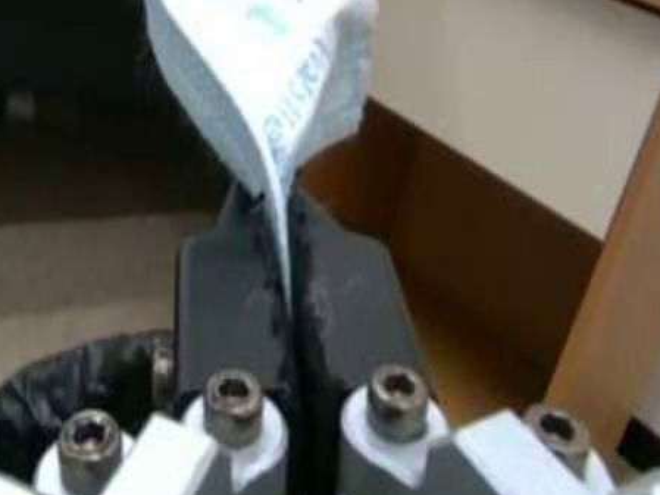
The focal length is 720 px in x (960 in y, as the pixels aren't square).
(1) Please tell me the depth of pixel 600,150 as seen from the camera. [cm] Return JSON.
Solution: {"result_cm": 66.0}
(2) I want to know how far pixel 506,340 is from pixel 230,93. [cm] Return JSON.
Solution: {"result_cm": 97.8}
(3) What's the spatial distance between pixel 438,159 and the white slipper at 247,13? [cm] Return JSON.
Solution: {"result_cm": 101.5}
